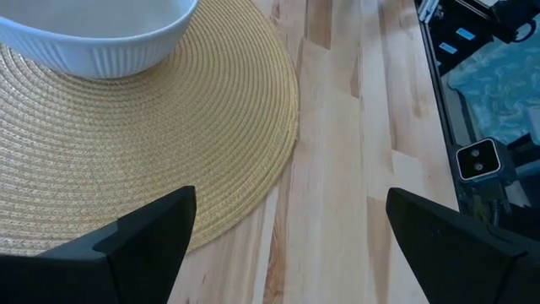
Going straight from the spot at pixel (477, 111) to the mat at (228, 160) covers 2.560 m.
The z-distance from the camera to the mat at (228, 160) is 0.234 m.
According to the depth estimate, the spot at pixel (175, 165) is 0.216 m from the camera.
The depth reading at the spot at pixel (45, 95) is 0.201 m.
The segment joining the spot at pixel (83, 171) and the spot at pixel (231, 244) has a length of 0.118 m.
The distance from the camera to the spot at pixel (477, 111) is 2.142 m.
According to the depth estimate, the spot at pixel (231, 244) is 0.208 m from the camera.
